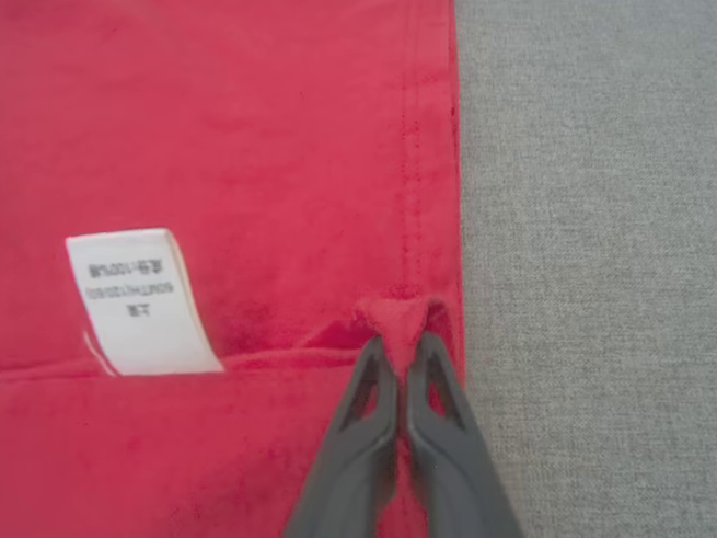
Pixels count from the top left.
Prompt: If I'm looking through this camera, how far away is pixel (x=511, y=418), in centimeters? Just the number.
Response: 14.1

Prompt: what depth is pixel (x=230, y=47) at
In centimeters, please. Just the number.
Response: 24.0

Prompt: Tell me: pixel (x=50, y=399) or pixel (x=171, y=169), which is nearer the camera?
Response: pixel (x=50, y=399)

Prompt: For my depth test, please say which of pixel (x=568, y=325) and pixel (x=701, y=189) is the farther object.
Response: pixel (x=701, y=189)

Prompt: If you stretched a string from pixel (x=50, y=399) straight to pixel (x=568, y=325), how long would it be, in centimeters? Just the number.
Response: 14.7

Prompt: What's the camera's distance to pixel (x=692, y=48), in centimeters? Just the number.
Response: 22.0

